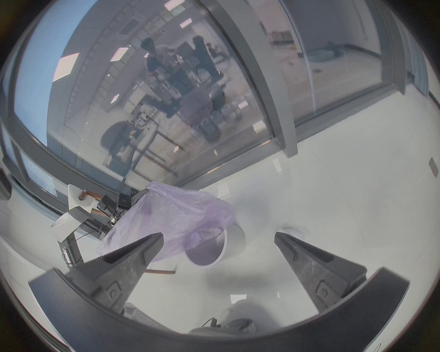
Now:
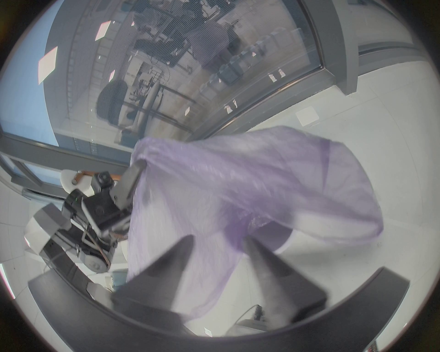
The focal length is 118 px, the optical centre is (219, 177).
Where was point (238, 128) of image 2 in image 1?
[208, 178]
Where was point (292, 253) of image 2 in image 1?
[238, 271]
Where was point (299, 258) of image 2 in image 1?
[244, 276]
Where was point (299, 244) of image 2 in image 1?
[243, 265]
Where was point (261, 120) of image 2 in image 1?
[225, 174]
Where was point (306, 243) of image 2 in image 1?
[248, 264]
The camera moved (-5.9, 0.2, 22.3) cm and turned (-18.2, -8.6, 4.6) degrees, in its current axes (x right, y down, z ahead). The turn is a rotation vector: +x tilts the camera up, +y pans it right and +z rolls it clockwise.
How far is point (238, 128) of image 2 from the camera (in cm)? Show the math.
Same point in image 1: (208, 178)
Lens distortion: small
Without the rotation = (208, 178) rotated by (18.2, 8.6, -4.6) degrees = (224, 140)
Shift in x = 224 - 238 = -14 px
Pixels from centre = 224 - 219 = 5 px
Depth = (focal length * move right - pixels from centre * move ahead) / shift = (118 * (-5.9) - 5 * 22.3) / (-14) = (-696.2 - 111.5) / (-14) = -807.7 / (-14) = 57.7 cm
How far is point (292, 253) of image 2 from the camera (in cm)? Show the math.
Same point in image 1: (238, 271)
Lens distortion: too large to triangulate
Depth by eye ≈ 33.2 cm
